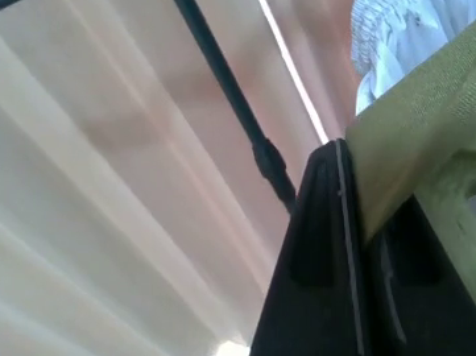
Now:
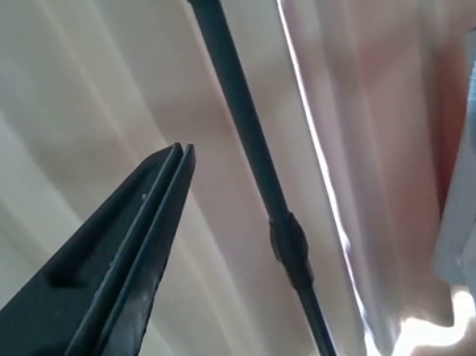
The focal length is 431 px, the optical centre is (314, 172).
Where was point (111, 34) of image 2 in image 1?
[124, 23]
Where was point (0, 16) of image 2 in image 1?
[40, 19]
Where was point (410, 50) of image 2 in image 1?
hidden
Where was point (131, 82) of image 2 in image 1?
[144, 60]
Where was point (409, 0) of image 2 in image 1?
out of view
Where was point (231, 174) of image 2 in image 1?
[236, 130]
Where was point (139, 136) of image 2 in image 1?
[157, 104]
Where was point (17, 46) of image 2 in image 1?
[56, 42]
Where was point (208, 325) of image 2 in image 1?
[237, 263]
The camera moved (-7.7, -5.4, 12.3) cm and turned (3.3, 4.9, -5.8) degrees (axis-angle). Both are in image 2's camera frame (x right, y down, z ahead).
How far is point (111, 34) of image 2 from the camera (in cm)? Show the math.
In image 1: (124, 23)
Lens distortion: small
With the camera's turn undone = (124, 23) rotated by (-3.3, -4.9, 5.8) degrees = (98, 24)
Shift in x = 98 - 111 = -13 px
Pixels from centre = 98 - 314 = -216 px
Depth = (focal length * move right - pixels from centre * move ahead) / shift = (431 * (-7.7) - (-216) * 12.3) / (-13) = (-3318.7 - (-2656.8)) / (-13) = -661.9 / (-13) = 50.9 cm
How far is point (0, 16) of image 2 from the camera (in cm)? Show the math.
In image 1: (40, 19)
Lens distortion: small
With the camera's turn undone = (40, 19) rotated by (-3.3, -4.9, 5.8) degrees = (9, 9)
Shift in x = 9 - 0 = 9 px, too small to triangulate
Depth by eye ~ 46.9 cm
